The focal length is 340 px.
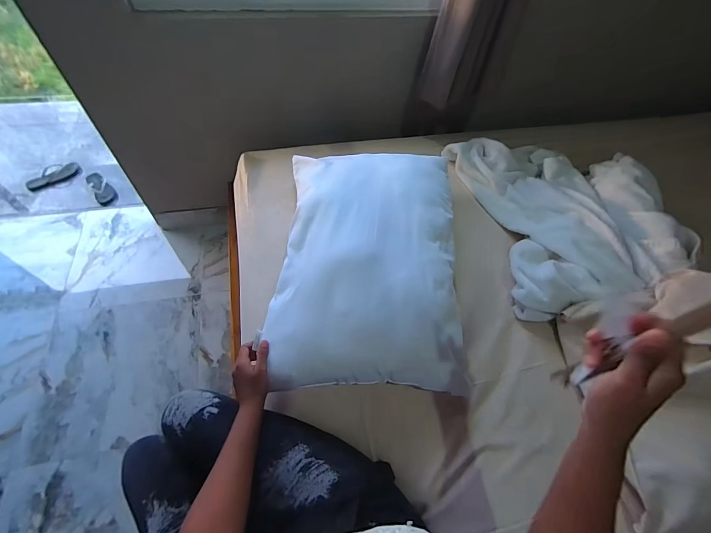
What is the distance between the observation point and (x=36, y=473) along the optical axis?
0.963 meters

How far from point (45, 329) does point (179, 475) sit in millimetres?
1011

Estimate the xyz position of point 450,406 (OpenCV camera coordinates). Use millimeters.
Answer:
(177, 261, 624)

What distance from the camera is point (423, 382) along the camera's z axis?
23.68 inches

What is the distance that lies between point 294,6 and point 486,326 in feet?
3.320

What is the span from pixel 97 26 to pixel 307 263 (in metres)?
0.853

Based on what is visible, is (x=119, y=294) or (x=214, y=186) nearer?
(x=119, y=294)

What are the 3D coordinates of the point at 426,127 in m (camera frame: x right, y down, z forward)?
(0.270, -0.530, 1.278)

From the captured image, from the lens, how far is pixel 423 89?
1001mm

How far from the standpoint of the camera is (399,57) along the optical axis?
3.476 feet

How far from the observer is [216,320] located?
122.9 centimetres

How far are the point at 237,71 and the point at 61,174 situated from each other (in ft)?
3.561

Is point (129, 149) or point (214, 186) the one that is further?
point (214, 186)

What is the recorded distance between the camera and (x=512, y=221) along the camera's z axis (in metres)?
0.842

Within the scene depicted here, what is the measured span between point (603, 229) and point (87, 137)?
2.214 m

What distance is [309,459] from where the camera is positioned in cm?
52.6

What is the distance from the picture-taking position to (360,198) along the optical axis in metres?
0.710

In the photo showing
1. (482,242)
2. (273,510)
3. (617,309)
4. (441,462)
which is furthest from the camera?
(482,242)

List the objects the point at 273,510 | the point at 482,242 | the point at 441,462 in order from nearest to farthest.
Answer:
1. the point at 273,510
2. the point at 441,462
3. the point at 482,242

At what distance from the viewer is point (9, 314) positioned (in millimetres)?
1207

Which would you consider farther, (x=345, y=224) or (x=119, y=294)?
(x=119, y=294)

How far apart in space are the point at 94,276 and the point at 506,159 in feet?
4.916

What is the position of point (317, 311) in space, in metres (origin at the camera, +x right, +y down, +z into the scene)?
(-0.068, 0.079, 0.593)
